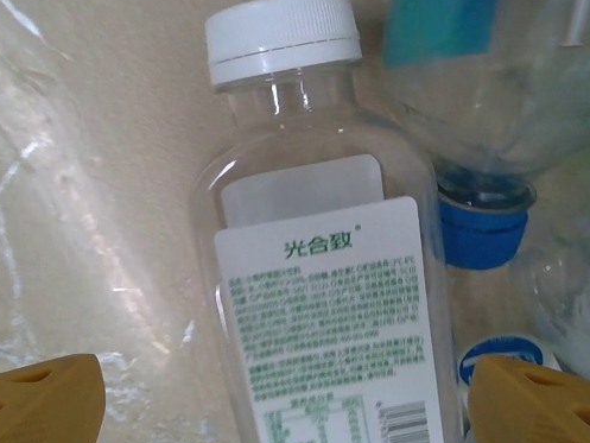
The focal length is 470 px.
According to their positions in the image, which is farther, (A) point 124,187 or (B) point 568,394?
(A) point 124,187

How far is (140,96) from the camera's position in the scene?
0.478 feet

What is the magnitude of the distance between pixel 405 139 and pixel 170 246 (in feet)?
0.281

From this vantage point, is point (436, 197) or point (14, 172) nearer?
point (436, 197)

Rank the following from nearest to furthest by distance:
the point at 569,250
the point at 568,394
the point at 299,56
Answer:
the point at 568,394 → the point at 299,56 → the point at 569,250

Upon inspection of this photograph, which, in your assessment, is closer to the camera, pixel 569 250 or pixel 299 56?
pixel 299 56

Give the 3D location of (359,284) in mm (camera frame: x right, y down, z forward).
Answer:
(17, 16, 124)

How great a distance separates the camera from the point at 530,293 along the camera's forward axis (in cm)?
13.9

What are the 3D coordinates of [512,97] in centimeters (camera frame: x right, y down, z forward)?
(4.7, -2.7, 10.1)

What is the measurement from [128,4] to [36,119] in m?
0.047

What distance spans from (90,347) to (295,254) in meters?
0.095

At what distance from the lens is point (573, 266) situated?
0.422 feet

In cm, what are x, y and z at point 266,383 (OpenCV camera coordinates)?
(-0.8, 4.4, 13.0)

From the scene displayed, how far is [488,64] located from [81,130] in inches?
4.72

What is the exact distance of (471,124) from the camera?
0.362 feet

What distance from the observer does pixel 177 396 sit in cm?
17.4

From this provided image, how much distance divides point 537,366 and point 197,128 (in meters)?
0.113

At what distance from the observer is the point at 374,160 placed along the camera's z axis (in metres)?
0.120

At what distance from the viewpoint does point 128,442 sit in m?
0.178

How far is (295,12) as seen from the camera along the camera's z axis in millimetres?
105

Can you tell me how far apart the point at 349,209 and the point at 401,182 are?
0.051 ft

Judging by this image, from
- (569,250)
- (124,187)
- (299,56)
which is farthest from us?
(124,187)

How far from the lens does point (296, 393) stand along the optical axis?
131 mm
